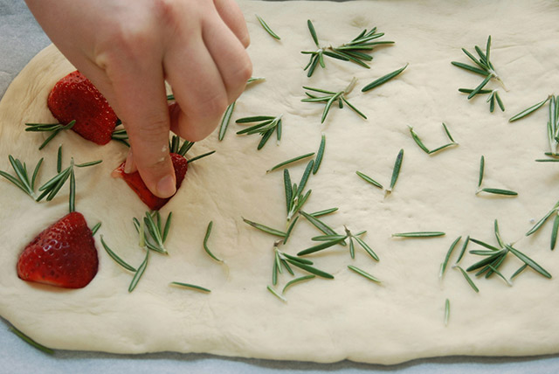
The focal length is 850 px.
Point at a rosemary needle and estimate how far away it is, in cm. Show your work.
Location: (418, 234)
Endpoints: (392, 235), (445, 233)
Apparent span = √((445 - 392)² + (235 - 233)²) = 53 px
Actual span ≈ 2.2 cm
Distance = focal length · actual span / apparent span = 850 · 2.2 / 53 = 35.3 cm
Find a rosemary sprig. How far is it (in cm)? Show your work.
Location: (344, 49)
Endpoints: (301, 52), (392, 41)
Apparent span = √((392 - 301)² + (52 - 41)²) = 92 px
Actual span ≈ 4.5 cm
Distance = focal length · actual span / apparent span = 850 · 4.5 / 92 = 41.6 cm
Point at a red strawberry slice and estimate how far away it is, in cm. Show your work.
Location: (61, 254)
Endpoints: (21, 278), (93, 237)
Apparent span = √((93 - 21)² + (278 - 237)²) = 83 px
Actual span ≈ 3.4 cm
Distance = focal length · actual span / apparent span = 850 · 3.4 / 83 = 34.8 cm
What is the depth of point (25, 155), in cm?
38.0
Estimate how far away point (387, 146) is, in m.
0.386
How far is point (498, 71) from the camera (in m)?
0.406
